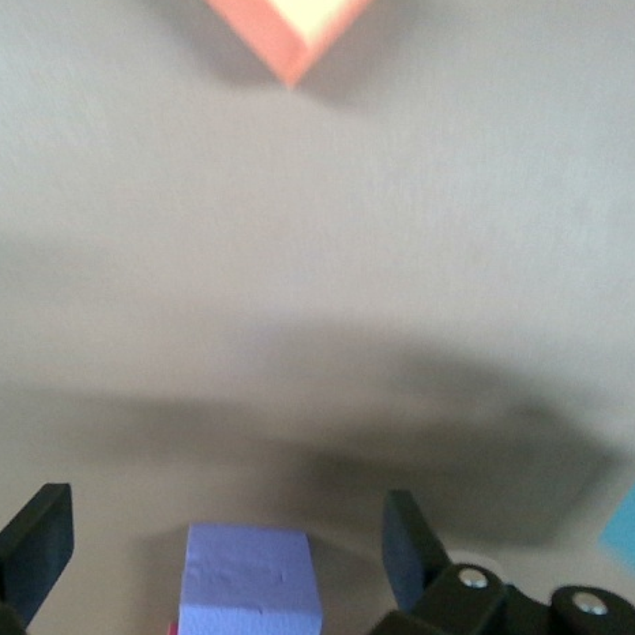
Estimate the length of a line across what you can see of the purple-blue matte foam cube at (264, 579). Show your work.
True size ≈ 5.8 cm
Edge pixels: (183, 579), (315, 579)
Size in pixels = 315 − 183 = 132 px
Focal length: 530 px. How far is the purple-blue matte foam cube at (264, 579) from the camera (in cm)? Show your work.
Depth = focal length × true size ÷ size in pixels = 530 × 5.8 ÷ 132 = 23.3 cm
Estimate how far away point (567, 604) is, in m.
0.096
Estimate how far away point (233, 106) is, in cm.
23.2
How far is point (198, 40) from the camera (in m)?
0.226
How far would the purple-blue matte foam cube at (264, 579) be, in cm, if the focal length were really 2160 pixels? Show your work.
Depth = focal length × true size ÷ size in pixels = 2160 × 5.8 ÷ 132 = 94.9 cm
